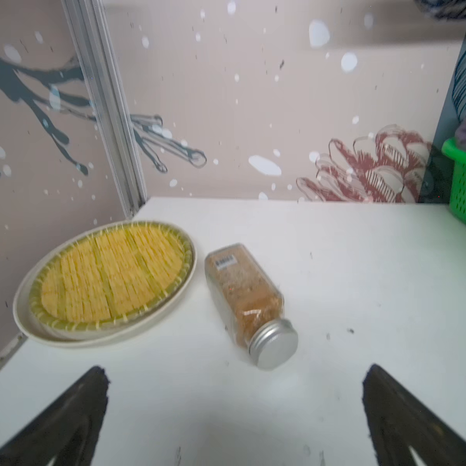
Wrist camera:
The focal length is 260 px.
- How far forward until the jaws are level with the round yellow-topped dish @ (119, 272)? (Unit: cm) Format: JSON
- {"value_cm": 20.3}
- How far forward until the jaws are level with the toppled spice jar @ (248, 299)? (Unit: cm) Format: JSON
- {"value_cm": 11.5}
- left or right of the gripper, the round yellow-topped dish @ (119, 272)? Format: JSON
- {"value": "left"}
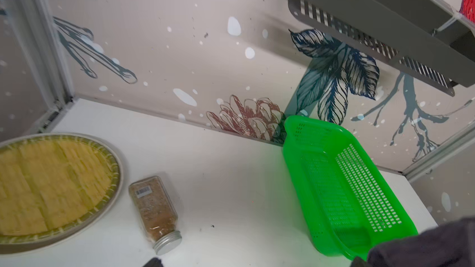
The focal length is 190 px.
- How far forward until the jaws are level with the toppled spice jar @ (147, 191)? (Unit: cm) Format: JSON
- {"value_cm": 19.2}
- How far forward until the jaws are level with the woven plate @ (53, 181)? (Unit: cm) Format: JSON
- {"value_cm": 19.4}
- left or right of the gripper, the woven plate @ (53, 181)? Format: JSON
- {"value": "left"}
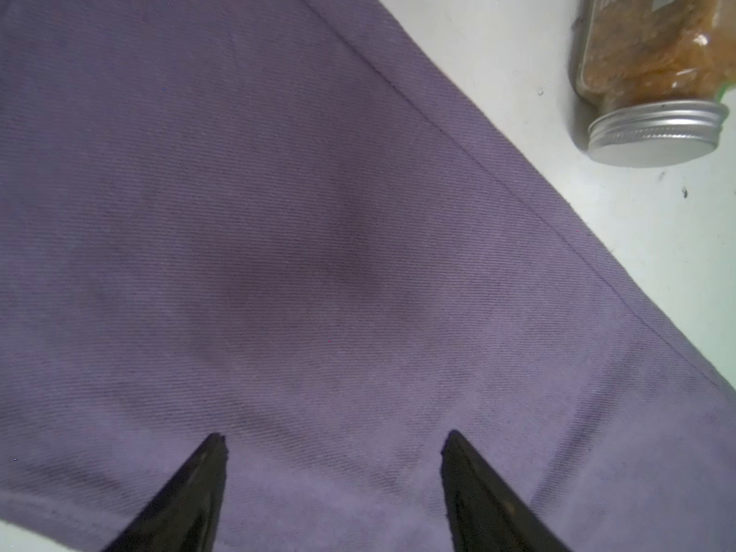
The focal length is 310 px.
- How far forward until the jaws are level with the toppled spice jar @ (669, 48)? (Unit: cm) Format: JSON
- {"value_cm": 7.8}
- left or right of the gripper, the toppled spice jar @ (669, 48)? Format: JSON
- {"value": "right"}
